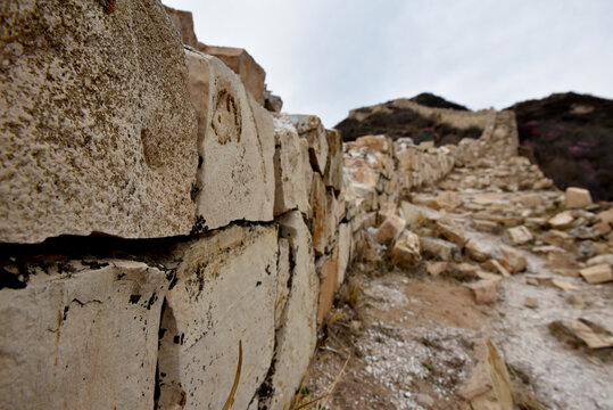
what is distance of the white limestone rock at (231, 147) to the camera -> around 60.7 cm
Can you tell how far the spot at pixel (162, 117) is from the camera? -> around 55.4 cm
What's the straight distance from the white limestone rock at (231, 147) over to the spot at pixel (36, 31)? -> around 32.8 cm
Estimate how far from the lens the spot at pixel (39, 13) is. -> around 50.9 cm
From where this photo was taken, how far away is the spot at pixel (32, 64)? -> around 50.9 cm
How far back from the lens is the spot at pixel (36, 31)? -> around 50.9 cm
